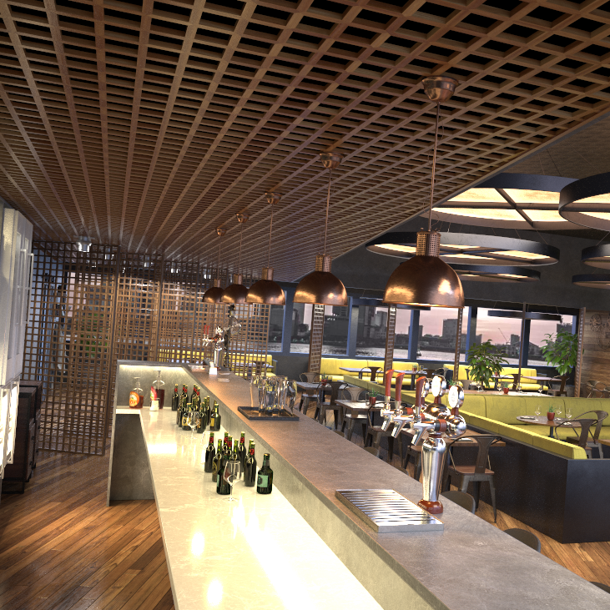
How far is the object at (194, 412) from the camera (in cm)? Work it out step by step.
Edge pixels: (194, 398), (193, 429)
Real span: about 27.0 cm
Apparent span = sqrt((194 - 193)^2 + (429 - 398)^2) = 31 px
Focal length: about 740 px
Depth = focal length * real span / apparent span = 740 * 27.0 / 31 = 644.5 cm
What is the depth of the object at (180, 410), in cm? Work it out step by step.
Edge pixels: (183, 395), (178, 425)
Real span: about 26.7 cm
Apparent span = sqrt((183 - 178)^2 + (425 - 395)^2) = 30 px
Depth = focal length * real span / apparent span = 740 * 26.7 / 30 = 658.6 cm
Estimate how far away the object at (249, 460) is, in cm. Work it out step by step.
Edge pixels: (252, 440), (249, 486)
Real span: about 28.1 cm
Apparent span = sqrt((252 - 249)^2 + (486 - 440)^2) = 46 px
Depth = focal length * real span / apparent span = 740 * 28.1 / 46 = 452.0 cm
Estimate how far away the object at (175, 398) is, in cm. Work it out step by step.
Edge pixels: (176, 383), (174, 410)
Real span: about 26.7 cm
Apparent span = sqrt((176 - 174)^2 + (410 - 383)^2) = 27 px
Depth = focal length * real span / apparent span = 740 * 26.7 / 27 = 731.8 cm
